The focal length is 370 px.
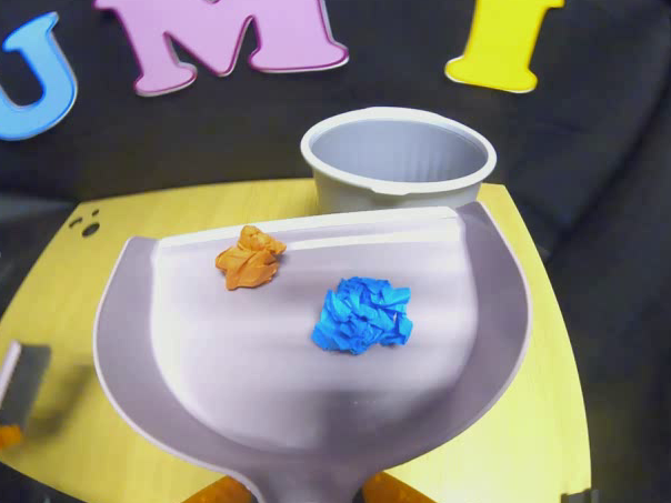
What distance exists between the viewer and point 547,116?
0.524m

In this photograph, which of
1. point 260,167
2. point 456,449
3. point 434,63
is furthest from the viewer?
point 260,167

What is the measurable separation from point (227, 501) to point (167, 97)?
1.969 feet

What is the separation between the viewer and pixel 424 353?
6.38 inches

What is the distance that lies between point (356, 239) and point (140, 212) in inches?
22.68

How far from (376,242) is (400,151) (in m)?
0.353

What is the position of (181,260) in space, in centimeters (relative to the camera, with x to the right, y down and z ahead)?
(-9.6, 0.4, 20.8)

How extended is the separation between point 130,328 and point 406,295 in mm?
147

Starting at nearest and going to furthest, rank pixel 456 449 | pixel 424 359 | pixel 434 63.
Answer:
pixel 424 359 < pixel 456 449 < pixel 434 63

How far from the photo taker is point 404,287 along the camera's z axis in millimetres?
185

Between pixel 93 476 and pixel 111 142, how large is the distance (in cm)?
60.9

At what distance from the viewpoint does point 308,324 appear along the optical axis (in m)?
0.178

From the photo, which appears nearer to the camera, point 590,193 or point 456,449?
point 456,449

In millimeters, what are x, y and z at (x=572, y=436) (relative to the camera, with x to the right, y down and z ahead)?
(312, 243, 318)

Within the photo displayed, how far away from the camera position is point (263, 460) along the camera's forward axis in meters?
0.120

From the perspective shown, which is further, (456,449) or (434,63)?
(434,63)

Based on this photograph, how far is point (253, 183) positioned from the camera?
0.670m

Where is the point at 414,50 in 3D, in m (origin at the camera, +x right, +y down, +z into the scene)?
(0.122, -0.346, 0.442)

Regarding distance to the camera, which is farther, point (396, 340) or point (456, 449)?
point (456, 449)

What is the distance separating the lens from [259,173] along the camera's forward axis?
2.165 ft

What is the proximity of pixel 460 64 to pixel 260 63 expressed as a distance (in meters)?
0.297

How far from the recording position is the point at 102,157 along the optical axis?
55.7 centimetres

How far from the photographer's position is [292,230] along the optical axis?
0.207 metres
